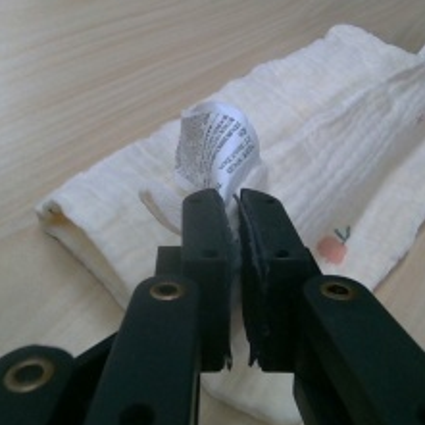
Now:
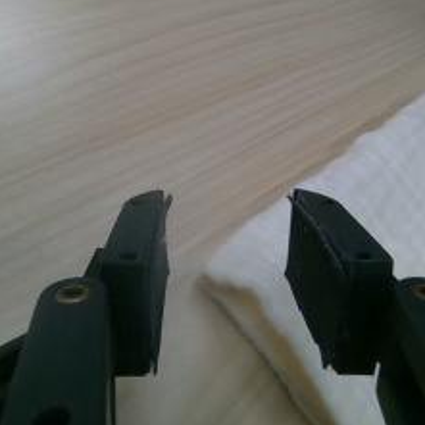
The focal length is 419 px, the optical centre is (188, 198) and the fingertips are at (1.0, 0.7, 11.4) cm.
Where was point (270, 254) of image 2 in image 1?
[99, 194]
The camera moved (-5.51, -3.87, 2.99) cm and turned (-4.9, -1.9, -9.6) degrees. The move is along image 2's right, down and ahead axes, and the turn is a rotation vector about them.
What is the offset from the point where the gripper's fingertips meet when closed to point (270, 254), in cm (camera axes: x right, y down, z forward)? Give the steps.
Match in image 1: (99, 194)
Lens distortion: small
Without the rotation = (99, 194) rotated by (4.9, 1.9, 9.6) degrees = (118, 145)
Shift in x = 118 - 270 = -152 px
Pixels from centre = 118 - 188 = -70 px
Depth = (focal length * move right - pixels from centre * move ahead) / shift = (419 * (-5.51) - (-70) * 2.99) / (-152) = (-2308.69 - (-209.3)) / (-152) = -2099.39 / (-152) = 13.8 cm
Right of the camera = (x - centre x) * depth / focal length = (270 - 188) * 13.8 / 419 = 2.7 cm
Down from the camera = (y - centre y) * depth / focal length = (254 - 198) * 13.8 / 419 = 1.8 cm
Offset = (right, down, depth) - fingertips = (2.7, 1.8, 13.8) - (1.0, 0.7, 11.4) = (1.7, 1.1, 2.4) cm
Would the fingertips close on that exact spot? no
